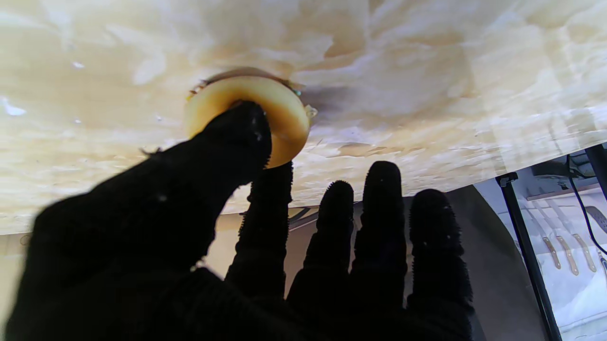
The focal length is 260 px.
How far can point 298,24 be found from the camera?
0.078 metres

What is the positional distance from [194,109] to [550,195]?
1808mm

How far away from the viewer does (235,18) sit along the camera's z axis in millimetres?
73

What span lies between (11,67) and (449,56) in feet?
0.497

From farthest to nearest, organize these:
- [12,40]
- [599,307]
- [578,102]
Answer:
1. [599,307]
2. [578,102]
3. [12,40]

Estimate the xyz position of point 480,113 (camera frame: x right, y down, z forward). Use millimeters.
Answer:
(108, -37, 155)

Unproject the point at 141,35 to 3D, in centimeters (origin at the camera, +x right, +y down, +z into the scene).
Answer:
(-4.7, -4.1, 7.5)

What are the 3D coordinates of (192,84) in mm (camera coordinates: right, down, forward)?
(-41, -35, 99)

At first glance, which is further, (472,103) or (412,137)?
(412,137)

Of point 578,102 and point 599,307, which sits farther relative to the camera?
point 599,307

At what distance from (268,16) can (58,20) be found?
2.18 inches

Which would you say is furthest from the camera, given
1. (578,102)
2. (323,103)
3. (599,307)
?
(599,307)

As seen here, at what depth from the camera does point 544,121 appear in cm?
18.1

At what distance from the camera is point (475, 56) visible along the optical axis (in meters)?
0.103

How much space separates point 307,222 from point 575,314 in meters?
1.451

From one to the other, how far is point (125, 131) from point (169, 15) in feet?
0.257

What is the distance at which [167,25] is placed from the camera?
0.073m

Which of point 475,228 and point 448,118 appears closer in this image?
point 448,118

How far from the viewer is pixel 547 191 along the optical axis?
1.340m

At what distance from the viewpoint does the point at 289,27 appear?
0.259 ft

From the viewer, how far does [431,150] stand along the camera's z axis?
0.217 m

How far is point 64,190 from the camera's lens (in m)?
0.203

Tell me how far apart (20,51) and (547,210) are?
1834 mm
